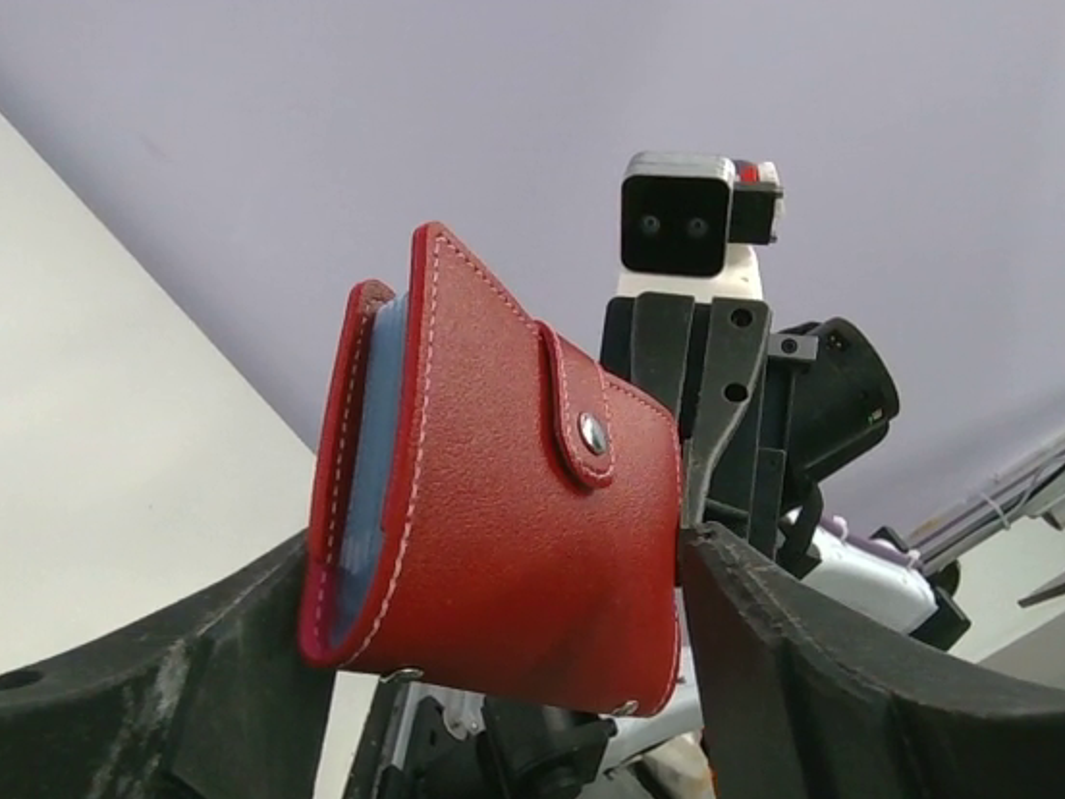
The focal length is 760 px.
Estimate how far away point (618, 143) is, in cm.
67.4
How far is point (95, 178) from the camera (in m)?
0.679
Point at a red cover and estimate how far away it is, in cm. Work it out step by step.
Location: (523, 579)
Edge pixels: (476, 690), (537, 323)
Size in the image = sqrt((537 - 476)**2 + (690 - 323)**2) = 372 px
Physical size ~ 7.1 cm
Depth = focal length * physical size / size in the image = 760 * 7.1 / 372 = 14.5 cm
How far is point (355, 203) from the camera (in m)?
0.694
